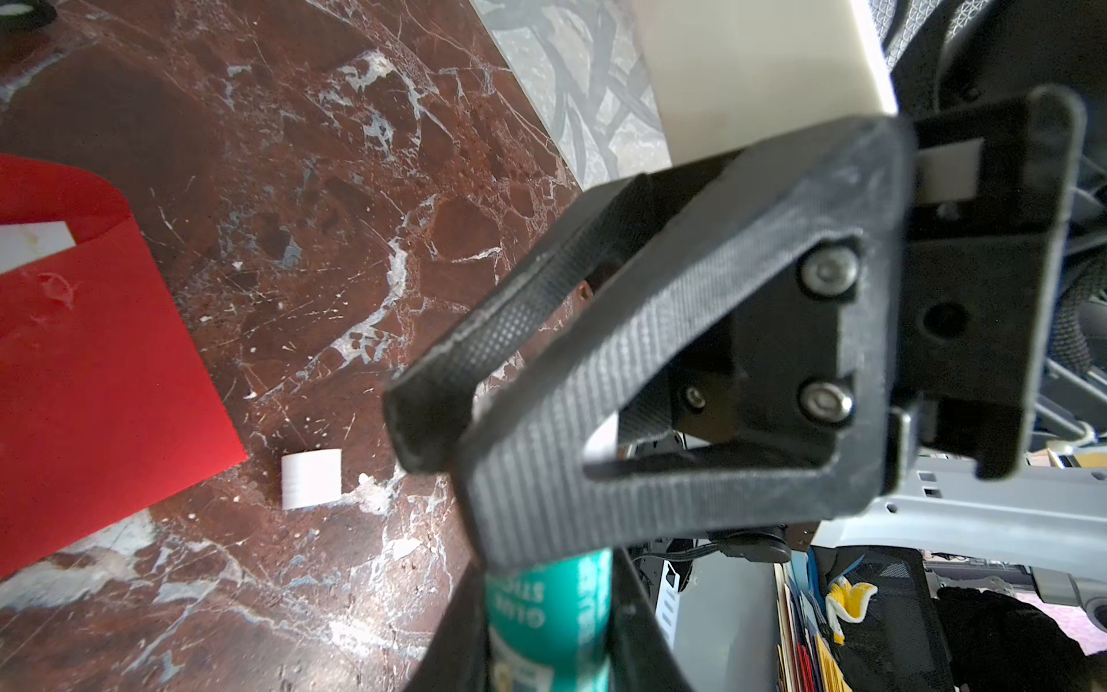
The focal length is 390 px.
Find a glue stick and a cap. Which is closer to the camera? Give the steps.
Glue stick: at (547, 605), depth ≈ 5.6 cm
Cap: at (311, 480), depth ≈ 17.4 cm
Comparison: 5.6 < 17.4
Closer: glue stick
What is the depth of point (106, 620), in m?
0.137
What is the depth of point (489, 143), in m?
0.367
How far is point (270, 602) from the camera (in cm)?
17.0
